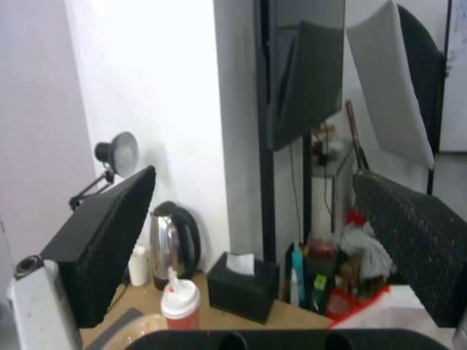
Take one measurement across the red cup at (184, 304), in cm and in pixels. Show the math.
Actual size: about 8.6 cm
Endpoints: (161, 304), (199, 304)
Size in pixels = 199 - 161 = 38 px
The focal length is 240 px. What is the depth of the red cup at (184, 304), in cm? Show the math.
Distance = focal length * actual size / size in pixels = 240 * 8.6 / 38 = 54.3 cm
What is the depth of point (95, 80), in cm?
109.6
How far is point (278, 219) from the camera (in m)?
1.090
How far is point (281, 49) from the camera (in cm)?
70.5
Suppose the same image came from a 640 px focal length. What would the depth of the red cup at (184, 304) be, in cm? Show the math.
Distance = focal length * actual size / size in pixels = 640 * 8.6 / 38 = 144.8 cm
